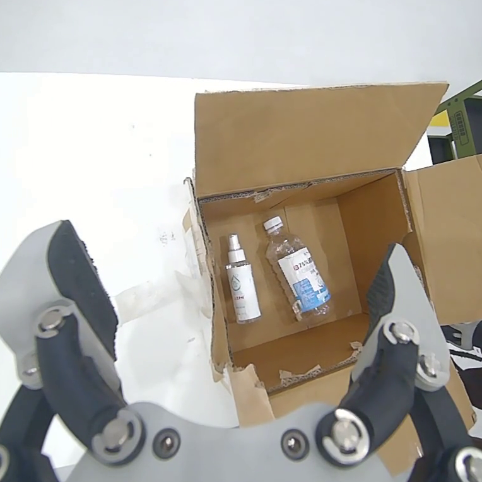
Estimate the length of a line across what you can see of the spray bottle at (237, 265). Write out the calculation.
Actual size ≈ 13.8 cm
Opposite edges: (231, 234), (249, 321)
Apparent size = √((249 - 231)² + (321 - 234)²) = 89 px
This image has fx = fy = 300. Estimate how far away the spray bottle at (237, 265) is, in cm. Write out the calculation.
Distance = focal length · actual size / apparent size = 300 · 13.8 / 89 = 46.5 cm
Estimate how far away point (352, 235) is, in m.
0.55
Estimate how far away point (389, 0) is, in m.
1.56
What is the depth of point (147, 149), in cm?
49.8
